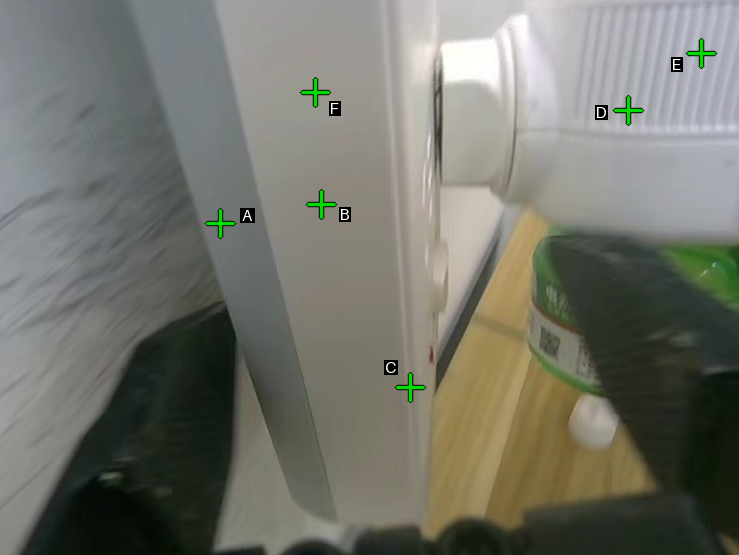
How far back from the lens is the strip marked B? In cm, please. 6.5
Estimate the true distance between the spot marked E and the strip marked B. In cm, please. 5.5
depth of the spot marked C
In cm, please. 8.6
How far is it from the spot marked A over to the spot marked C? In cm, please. 3.9
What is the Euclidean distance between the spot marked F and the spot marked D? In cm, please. 4.7
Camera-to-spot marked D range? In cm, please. 7.8
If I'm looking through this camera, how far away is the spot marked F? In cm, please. 5.8
